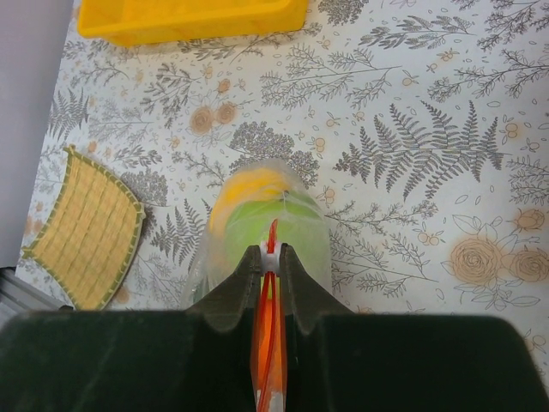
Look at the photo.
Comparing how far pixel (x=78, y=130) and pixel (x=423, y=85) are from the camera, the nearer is pixel (x=423, y=85).
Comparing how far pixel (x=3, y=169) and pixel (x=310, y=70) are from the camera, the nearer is pixel (x=310, y=70).
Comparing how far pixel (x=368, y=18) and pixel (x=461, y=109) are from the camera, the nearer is pixel (x=461, y=109).
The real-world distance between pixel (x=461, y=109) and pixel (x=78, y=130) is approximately 0.590 meters.
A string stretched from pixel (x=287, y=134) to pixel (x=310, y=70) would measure 0.079 meters.
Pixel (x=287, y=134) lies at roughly 0.401 meters from the camera.
